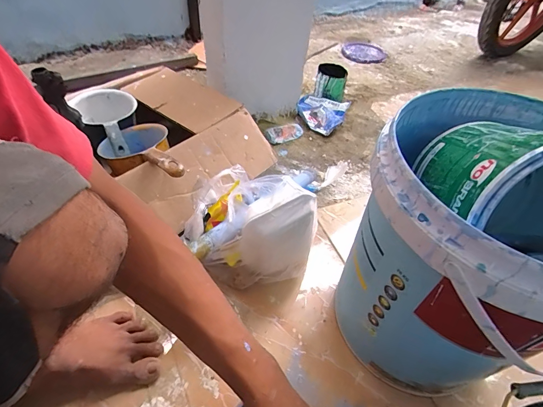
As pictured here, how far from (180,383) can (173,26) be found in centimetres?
138.4

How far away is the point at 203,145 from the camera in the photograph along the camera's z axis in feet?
2.268

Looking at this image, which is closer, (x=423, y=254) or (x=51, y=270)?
(x=51, y=270)

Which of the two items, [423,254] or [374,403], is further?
[374,403]

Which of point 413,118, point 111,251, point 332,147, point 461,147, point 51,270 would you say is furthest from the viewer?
point 332,147

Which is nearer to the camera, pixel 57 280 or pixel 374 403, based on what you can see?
pixel 57 280

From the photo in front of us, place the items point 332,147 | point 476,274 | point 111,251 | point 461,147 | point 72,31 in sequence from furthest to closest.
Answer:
point 72,31 → point 332,147 → point 461,147 → point 476,274 → point 111,251

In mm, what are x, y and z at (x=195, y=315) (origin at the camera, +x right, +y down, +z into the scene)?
(-76, 112, 331)

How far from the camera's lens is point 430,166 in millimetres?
416

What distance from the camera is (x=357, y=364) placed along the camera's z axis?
0.547m

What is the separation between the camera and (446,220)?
288 millimetres

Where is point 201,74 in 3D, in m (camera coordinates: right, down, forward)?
(-0.268, -0.498, 1.277)

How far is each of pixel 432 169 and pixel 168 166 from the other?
0.410 meters

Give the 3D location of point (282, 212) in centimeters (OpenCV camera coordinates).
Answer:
(1.7, 1.4, 51.9)

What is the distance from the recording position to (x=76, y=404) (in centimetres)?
48.0

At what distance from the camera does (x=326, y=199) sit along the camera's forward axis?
81.5cm

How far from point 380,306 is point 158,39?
1401mm

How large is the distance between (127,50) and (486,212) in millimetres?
1429

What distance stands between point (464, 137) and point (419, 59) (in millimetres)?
1163

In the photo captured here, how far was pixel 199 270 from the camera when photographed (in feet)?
1.173

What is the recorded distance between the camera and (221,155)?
2.323ft

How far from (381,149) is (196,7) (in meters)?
1.334

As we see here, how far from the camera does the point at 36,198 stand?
182 millimetres
